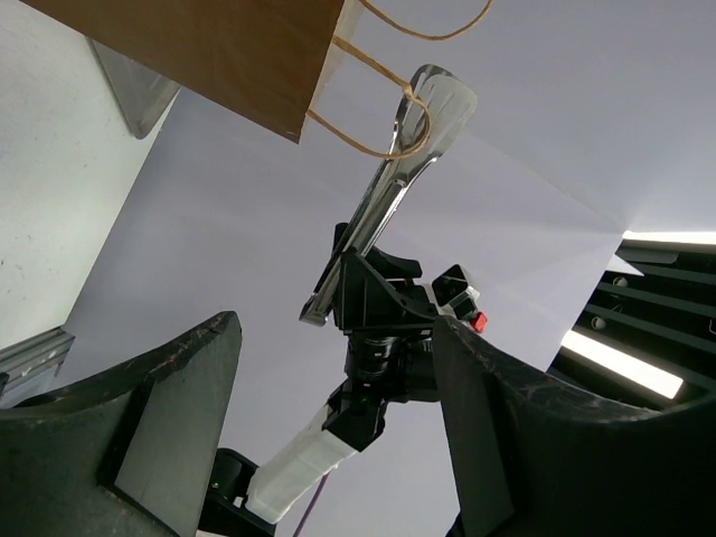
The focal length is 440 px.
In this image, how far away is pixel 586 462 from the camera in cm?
5.4

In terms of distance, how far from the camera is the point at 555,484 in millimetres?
63

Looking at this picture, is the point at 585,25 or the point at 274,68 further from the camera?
the point at 585,25

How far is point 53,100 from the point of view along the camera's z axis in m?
0.48

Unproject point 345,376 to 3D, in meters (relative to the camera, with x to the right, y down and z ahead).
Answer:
(-0.009, 0.221, 0.939)

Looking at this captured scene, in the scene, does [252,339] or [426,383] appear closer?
[426,383]

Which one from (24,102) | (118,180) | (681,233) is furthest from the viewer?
(681,233)

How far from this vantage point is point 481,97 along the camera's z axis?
77.0 cm

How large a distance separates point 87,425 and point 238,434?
95.2 centimetres

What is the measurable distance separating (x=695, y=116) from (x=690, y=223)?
32.0 centimetres

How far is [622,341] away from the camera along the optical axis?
2.40 meters

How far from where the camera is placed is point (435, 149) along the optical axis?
347 millimetres

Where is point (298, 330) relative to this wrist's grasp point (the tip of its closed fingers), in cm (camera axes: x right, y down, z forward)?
(-10.2, 10.4, 77.1)

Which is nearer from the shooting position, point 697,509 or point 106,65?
point 697,509

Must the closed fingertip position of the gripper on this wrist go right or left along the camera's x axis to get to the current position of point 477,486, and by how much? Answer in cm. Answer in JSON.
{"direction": "right", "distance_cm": 3.4}

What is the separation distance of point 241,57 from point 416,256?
69.5cm

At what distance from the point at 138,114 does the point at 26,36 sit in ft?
0.89

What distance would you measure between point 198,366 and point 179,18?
25.2 centimetres

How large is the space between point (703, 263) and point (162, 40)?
259.1 cm

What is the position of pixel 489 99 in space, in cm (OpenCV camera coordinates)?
(24.5, -30.4, 76.4)

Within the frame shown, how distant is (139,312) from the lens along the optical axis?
0.88 meters

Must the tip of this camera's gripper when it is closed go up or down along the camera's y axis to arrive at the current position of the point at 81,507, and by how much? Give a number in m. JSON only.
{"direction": "down", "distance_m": 0.019}

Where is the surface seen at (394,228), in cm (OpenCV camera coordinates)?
(9.4, -9.2, 92.0)

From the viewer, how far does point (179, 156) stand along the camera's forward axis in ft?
2.78

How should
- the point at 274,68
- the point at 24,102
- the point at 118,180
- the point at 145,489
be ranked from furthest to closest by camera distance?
the point at 118,180 > the point at 24,102 > the point at 274,68 > the point at 145,489

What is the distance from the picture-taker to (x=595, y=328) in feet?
8.50

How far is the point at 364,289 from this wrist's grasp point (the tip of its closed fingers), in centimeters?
26.3
